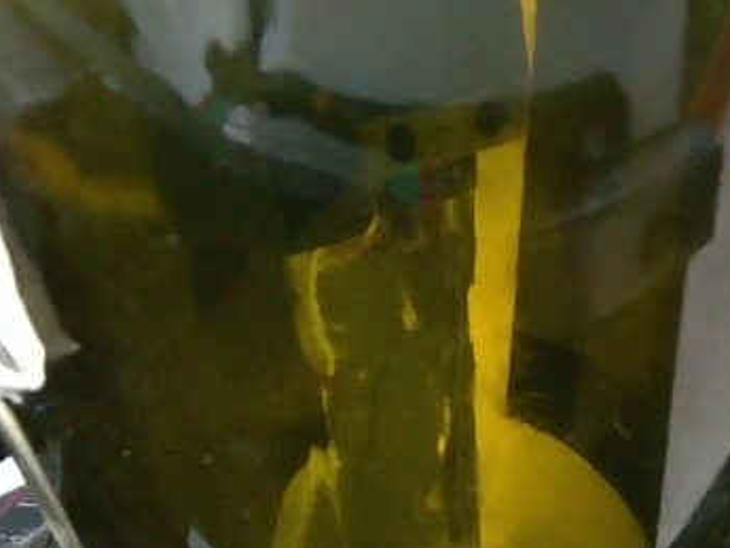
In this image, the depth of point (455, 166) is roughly 2 in.
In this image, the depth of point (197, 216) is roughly 2 in.
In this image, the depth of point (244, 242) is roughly 2 in.
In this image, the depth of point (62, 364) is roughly 2 in.
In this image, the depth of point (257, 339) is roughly 2 in.
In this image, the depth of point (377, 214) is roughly 2 in.
